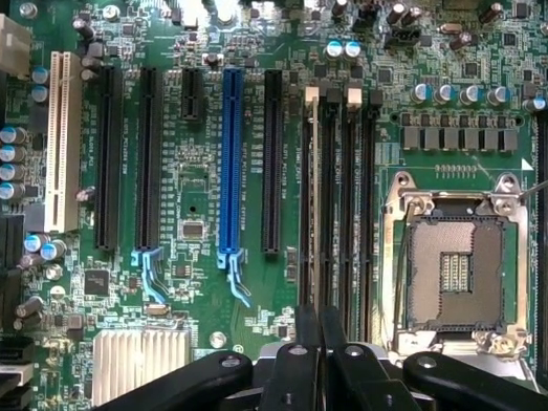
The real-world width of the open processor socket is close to 7.7 cm.
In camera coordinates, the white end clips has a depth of 19.5 cm.
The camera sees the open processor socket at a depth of 21.2 cm.
